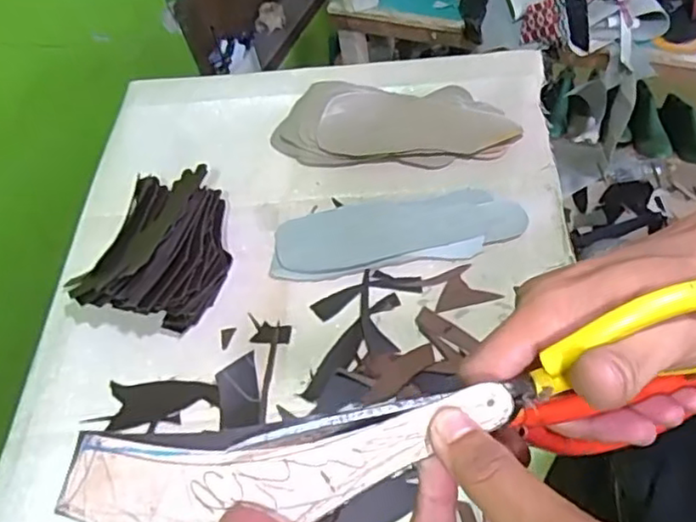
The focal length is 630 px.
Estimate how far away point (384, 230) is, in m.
0.75
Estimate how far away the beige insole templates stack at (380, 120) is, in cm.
85.4
